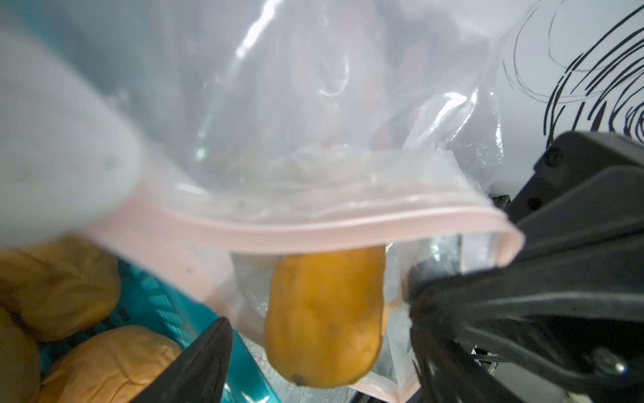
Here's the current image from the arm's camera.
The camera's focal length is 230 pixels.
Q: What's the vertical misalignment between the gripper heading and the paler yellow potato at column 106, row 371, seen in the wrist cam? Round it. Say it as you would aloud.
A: Down by four centimetres
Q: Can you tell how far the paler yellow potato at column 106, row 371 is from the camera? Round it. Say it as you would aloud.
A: Twelve centimetres
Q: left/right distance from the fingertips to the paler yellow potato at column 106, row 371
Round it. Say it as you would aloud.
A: Left by eleven centimetres
